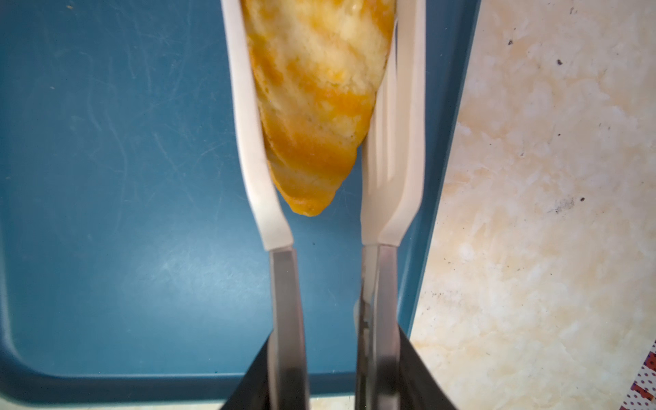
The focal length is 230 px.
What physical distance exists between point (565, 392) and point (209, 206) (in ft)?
1.265

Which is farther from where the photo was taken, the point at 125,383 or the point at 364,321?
the point at 125,383

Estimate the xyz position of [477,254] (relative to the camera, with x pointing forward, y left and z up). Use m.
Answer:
(0.192, -0.121, -0.042)

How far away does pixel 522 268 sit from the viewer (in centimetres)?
20.3

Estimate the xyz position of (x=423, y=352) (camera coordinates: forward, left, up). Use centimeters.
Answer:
(19.9, -7.9, -12.3)

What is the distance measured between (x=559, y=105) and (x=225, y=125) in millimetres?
250

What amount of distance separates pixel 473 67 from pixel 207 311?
243 mm

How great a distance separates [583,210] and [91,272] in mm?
376

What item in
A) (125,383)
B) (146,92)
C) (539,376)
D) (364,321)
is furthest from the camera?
(539,376)

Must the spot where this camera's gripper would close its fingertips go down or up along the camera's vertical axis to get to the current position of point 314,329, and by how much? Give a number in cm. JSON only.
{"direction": "down", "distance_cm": 4.0}

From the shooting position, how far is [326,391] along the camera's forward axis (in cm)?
17.3

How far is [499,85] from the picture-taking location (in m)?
0.170

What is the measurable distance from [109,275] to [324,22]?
17.7 cm

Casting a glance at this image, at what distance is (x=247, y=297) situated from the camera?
0.515 feet

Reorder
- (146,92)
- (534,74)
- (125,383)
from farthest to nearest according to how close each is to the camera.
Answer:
(534,74) > (125,383) > (146,92)

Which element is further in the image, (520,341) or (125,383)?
(520,341)

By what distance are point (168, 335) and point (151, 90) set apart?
0.143 m

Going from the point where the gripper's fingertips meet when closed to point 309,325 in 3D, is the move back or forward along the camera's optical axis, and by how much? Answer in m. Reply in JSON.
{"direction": "forward", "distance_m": 0.075}

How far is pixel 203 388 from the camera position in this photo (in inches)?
6.27

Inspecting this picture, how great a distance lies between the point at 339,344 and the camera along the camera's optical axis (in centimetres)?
17.7

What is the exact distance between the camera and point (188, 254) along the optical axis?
145 millimetres

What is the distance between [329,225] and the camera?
0.520 ft

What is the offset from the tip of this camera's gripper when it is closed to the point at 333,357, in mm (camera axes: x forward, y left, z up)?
(84, -2, -64)

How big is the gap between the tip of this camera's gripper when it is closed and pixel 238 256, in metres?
0.084

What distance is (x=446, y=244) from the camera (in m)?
0.184

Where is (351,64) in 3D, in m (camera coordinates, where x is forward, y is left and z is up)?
(0.080, -0.007, 0.044)

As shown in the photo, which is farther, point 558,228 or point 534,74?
point 558,228
